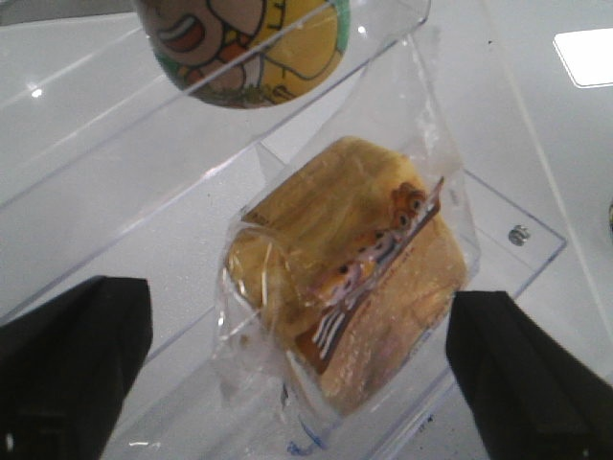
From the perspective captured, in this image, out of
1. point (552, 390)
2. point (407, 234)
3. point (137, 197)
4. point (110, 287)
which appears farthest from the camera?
point (137, 197)

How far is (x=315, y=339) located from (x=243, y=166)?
267 mm

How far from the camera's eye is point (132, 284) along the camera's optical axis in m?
0.102

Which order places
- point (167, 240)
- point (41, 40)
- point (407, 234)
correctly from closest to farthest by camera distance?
1. point (407, 234)
2. point (167, 240)
3. point (41, 40)

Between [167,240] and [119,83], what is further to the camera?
[119,83]

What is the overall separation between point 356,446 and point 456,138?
0.800 ft

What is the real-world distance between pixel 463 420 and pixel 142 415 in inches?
7.43

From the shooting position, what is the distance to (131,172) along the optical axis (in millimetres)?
387

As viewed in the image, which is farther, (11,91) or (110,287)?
(11,91)

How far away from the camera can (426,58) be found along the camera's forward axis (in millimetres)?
434

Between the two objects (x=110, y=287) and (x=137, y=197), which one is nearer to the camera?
(x=110, y=287)

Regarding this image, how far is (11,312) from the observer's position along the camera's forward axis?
31.6 cm

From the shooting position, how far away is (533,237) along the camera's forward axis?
0.333 metres

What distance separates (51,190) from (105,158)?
0.159 ft

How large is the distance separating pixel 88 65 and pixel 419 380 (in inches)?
16.39

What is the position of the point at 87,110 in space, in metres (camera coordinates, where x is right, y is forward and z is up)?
(-0.201, 0.433, 0.090)

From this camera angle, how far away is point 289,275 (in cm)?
13.3

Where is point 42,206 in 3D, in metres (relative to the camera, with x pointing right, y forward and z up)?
(-0.209, 0.374, 0.002)

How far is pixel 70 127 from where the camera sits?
0.422 m

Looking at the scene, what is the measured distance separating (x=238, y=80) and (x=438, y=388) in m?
0.227

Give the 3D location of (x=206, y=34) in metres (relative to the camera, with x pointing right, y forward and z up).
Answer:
(-0.028, 0.129, 0.048)

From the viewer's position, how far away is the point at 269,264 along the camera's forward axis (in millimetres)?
137

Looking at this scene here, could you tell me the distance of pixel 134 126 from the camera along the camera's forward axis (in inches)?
16.43
